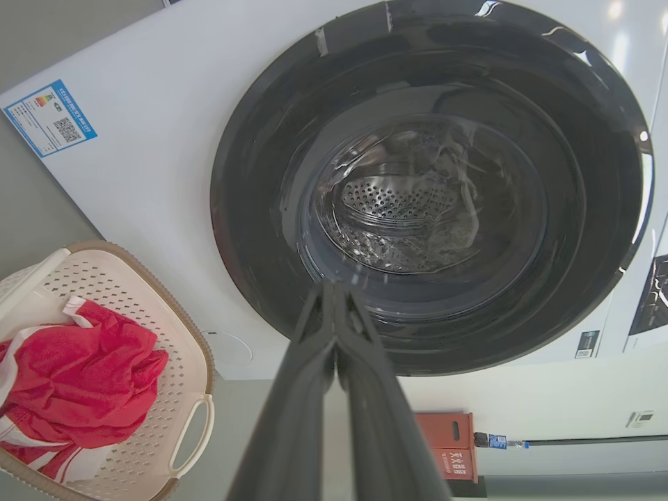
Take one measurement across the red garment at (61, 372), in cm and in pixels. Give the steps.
Actual size ≈ 15.6 cm
Opposite edges: (34, 331), (107, 444)
Apparent size = √((107 - 34)² + (444 - 331)²) = 135 px
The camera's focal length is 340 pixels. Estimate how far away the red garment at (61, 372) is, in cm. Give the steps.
Distance from the camera = focal length · actual size / apparent size = 340 · 15.6 / 135 = 39.3 cm
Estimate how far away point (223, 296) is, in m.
0.55
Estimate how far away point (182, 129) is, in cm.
37.7
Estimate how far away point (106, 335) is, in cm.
45.2
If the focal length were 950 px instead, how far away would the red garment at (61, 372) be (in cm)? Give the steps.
Distance from the camera = focal length · actual size / apparent size = 950 · 15.6 / 135 = 109.8 cm
